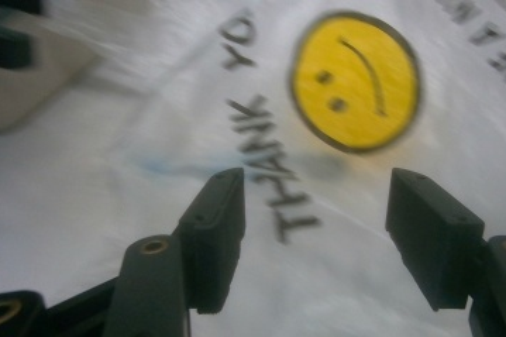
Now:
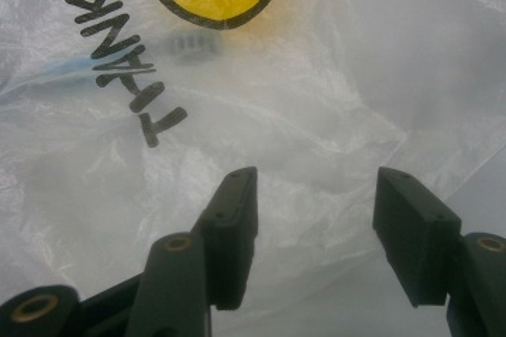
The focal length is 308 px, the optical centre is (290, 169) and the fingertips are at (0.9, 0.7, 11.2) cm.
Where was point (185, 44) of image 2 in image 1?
[317, 160]
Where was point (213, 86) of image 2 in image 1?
[341, 202]
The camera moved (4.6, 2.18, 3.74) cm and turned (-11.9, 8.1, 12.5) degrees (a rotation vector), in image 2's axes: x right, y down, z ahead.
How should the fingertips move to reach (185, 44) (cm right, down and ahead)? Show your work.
In image 1: (317, 160)
Lens distortion: small
Corrected for the turn = (317, 160) rotated by (11.9, -8.1, -12.5) degrees = (264, 94)
Shift in x = 264 - 185 = 79 px
Pixels from centre = 264 - 290 = -26 px
Depth = (focal length · move right - pixels from centre · move ahead) / shift = (308 · 4.6 - (-26) · 3.74) / 79 = (1416.8 - (-97.24)) / 79 = 1514.04 / 79 = 19.2 cm
Right of the camera = (x - centre x) · depth / focal length = (185 - 290) · 19.2 / 308 = -6.5 cm
Down from the camera = (y - centre y) · depth / focal length = (44 - 169) · 19.2 / 308 = -7.8 cm
From the fingertips = (right, down, depth) - fingertips = (-6.5, -7.8, 19.2) - (0.9, 0.7, 11.2) = (-7.4, -8.5, 8.0) cm
Between the fingers? no
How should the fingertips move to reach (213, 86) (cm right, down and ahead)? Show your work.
In image 1: (341, 202)
Lens distortion: small
Corrected for the turn = (341, 202) rotated by (11.9, -8.1, -12.5) degrees = (296, 131)
Shift in x = 296 - 213 = 83 px
Pixels from centre = 296 - 290 = 6 px
Depth = (focal length · move right - pixels from centre · move ahead) / shift = (308 · 4.6 - 6 · 3.74) / 83 = (1416.8 - 22.44) / 83 = 1394.36 / 83 = 16.8 cm
Right of the camera = (x - centre x) · depth / focal length = (213 - 290) · 16.8 / 308 = -4.2 cm
Down from the camera = (y - centre y) · depth / focal length = (86 - 169) · 16.8 / 308 = -4.5 cm
From the fingertips = (right, down, depth) - fingertips = (-4.2, -4.5, 16.8) - (0.9, 0.7, 11.2) = (-5.1, -5.2, 5.6) cm
Between the fingers? no
